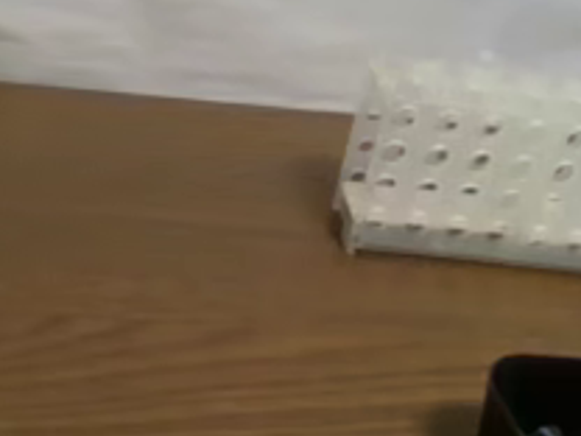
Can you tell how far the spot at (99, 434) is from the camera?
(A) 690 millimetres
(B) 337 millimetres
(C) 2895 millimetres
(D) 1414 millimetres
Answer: B
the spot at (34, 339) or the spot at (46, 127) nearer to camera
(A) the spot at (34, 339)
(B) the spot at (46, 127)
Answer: A
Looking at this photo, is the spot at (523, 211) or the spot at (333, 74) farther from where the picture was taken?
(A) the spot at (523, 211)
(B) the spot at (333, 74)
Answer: B
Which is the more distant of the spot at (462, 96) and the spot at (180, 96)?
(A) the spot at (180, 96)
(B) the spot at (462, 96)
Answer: A
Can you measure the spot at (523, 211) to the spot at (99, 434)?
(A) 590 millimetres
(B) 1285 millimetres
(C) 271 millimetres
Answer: C
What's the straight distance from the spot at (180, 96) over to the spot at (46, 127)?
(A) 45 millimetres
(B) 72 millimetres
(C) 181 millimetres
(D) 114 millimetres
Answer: D
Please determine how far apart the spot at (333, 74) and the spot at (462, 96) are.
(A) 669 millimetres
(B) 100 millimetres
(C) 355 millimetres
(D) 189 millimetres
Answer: D
